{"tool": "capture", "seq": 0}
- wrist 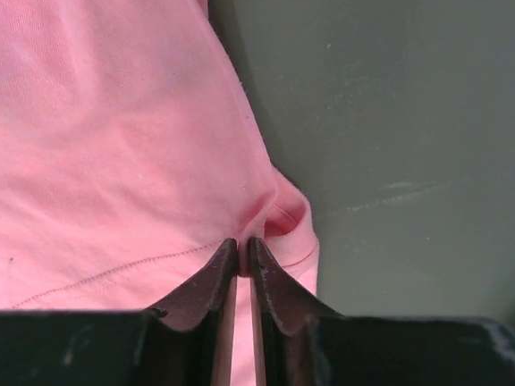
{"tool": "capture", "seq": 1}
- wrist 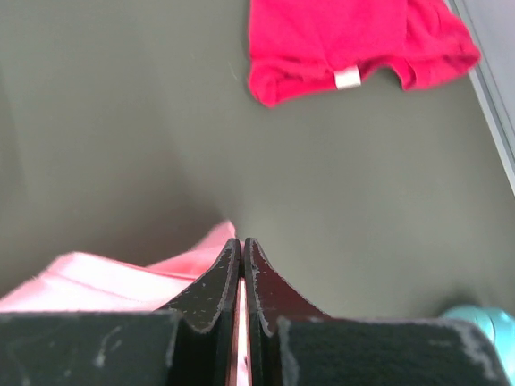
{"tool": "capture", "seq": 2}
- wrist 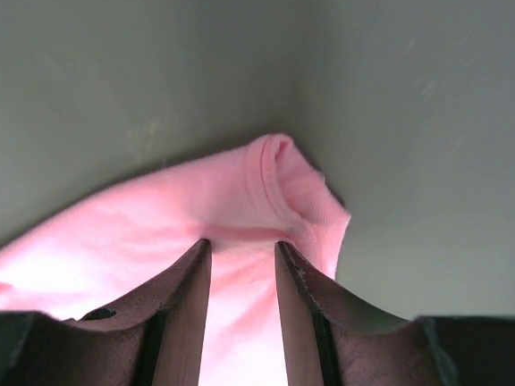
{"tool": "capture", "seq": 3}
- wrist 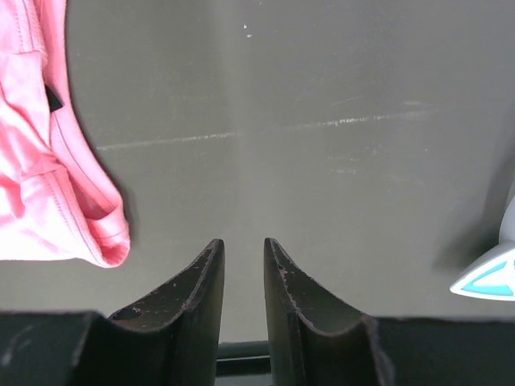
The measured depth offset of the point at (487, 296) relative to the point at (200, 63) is 3.9 centimetres.
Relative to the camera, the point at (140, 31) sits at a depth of 19.9 centimetres.
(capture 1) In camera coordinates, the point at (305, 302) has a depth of 8.3 centimetres.
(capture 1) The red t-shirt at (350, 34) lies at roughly 36.2 centimetres from the camera.
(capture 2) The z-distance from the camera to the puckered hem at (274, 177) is 12.7 centimetres.
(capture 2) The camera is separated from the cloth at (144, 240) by 15.3 centimetres.
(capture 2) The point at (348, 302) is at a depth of 8.3 centimetres.
